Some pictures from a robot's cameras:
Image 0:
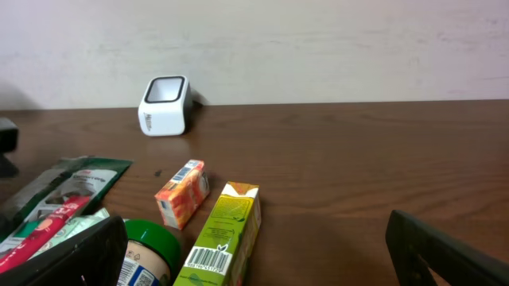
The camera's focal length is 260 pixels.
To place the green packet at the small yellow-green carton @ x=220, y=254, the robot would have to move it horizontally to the right in the image.
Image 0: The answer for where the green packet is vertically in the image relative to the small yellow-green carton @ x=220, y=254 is up.
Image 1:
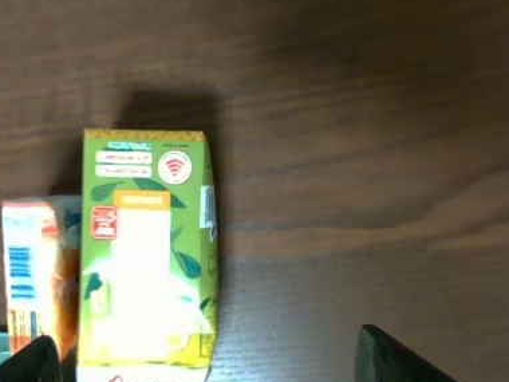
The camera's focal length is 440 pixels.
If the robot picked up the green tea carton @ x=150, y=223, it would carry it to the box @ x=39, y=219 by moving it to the left in the frame.
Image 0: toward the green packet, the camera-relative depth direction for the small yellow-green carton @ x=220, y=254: farther
